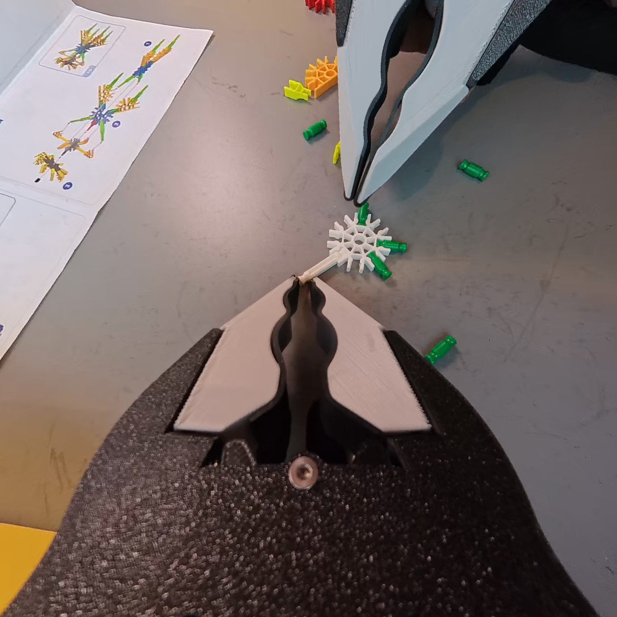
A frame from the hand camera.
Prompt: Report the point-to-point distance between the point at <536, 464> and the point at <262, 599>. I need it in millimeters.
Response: 146 mm

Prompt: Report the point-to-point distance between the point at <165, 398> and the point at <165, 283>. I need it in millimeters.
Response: 112 mm

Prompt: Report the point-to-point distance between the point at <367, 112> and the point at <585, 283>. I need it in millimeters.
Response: 150 mm

